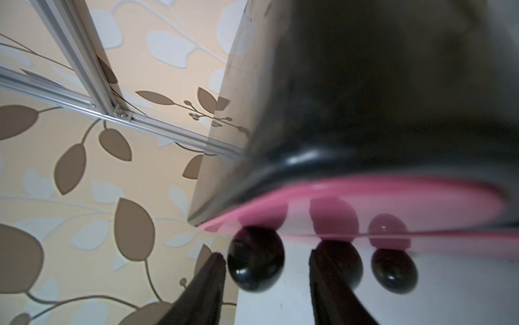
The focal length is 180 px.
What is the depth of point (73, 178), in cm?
42.2
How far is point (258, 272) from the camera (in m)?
0.09
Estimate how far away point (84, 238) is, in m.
0.41
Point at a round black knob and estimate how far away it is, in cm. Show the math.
Pixel: (256, 252)
Edge pixels: (227, 256), (283, 263)
Apparent span = sqrt((283 - 227)^2 + (263 - 256)^2) = 56 px
Real span ≈ 2.8 cm
Distance from the camera = focal length * real span / apparent span = 180 * 2.8 / 56 = 9.0 cm
